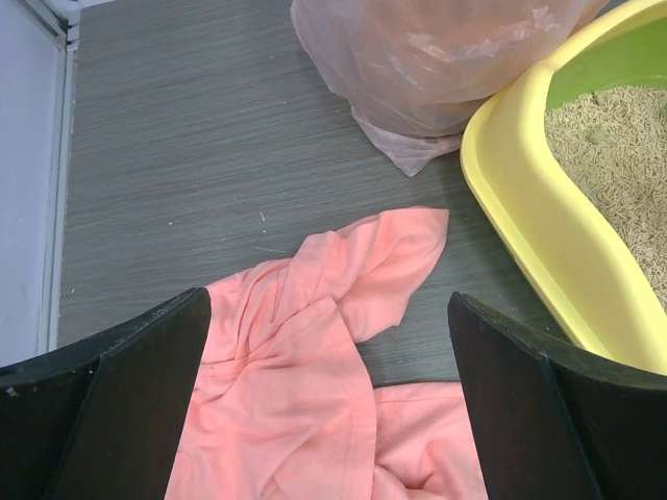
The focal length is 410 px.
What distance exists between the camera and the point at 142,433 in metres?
0.097

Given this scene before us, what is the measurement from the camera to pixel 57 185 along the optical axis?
508 millimetres

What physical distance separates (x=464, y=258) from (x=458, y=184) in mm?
80

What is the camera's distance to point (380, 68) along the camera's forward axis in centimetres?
32.3

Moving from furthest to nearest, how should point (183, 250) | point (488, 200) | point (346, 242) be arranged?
point (183, 250) > point (346, 242) > point (488, 200)

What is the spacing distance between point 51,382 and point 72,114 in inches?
23.06

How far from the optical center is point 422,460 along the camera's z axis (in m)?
0.349

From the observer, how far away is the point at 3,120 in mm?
496

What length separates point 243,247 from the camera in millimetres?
442

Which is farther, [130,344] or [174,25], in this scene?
[174,25]

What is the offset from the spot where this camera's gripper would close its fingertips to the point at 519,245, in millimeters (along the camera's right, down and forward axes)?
(148, -22, 170)

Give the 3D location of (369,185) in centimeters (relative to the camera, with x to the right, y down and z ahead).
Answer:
(3.8, -7.1, 44.0)

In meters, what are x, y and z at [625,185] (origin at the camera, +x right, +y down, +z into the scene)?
(0.281, -0.064, 0.388)

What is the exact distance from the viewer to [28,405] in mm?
60

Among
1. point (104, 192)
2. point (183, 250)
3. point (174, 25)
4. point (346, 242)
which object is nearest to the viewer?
point (346, 242)

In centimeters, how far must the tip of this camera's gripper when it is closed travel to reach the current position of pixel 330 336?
22.8

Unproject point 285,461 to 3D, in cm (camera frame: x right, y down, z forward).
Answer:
(-4.1, 17.4, 33.7)

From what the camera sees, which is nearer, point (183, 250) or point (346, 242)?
point (346, 242)

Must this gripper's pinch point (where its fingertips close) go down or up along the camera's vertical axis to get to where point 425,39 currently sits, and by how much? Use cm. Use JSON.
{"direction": "up", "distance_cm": 16.9}

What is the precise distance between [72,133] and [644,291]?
620mm

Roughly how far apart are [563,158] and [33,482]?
45.7cm

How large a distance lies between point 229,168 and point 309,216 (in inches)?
4.52

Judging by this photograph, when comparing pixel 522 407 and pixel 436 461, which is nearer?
pixel 522 407

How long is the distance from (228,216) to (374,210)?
162 mm

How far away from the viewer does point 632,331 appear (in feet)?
0.844

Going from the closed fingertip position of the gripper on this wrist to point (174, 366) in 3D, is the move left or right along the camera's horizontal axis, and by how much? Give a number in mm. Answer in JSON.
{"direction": "left", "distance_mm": 43}

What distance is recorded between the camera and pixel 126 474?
90 mm
